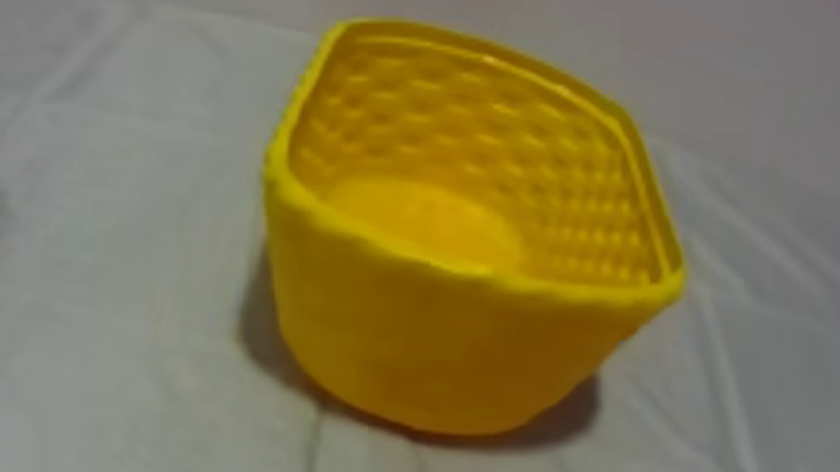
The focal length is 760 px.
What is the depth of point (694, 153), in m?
0.644
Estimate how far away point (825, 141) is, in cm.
65.2
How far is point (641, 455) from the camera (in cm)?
37.5
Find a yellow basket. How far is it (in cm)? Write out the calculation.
Location: (465, 302)
Opposite edges: (269, 149), (638, 325)
Apparent size = sqrt((638 - 269)^2 + (325 - 149)^2) = 409 px
Physical size: about 15.8 cm
Depth = focal length * physical size / apparent size = 760 * 15.8 / 409 = 29.4 cm
